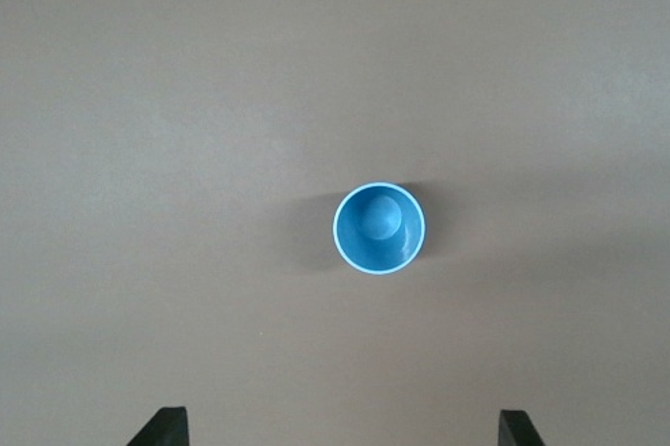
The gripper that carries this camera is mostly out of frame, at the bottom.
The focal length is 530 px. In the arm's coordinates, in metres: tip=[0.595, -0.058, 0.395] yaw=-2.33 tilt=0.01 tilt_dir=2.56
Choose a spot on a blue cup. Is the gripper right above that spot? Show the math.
Blue cup: pixel (379, 226)
Spot straight below the gripper: (366, 263)
Offset right in the picture ≈ 0.014 m
Offset up in the picture ≈ 0.040 m
Picture right, in the arm's axes = (cos(yaw), sin(yaw)) = (cos(-2.33), sin(-2.33)) = (-0.688, -0.725)
Picture up, in the arm's axes = (-sin(yaw), cos(yaw)) = (0.725, -0.688)
Move = offset right × picture right + offset up × picture up = 0.014 × (-0.688, -0.725) + 0.040 × (0.725, -0.688) = (0.019, -0.038) m
New position = tip + move = (0.595, -0.058) + (0.019, -0.038) = (0.614, -0.096) m
Length of the move = √(0.019² + (-0.038)²) = 0.042 m
Lined up (within 0.02 m)? 0.042 ≥ 0.02, so no
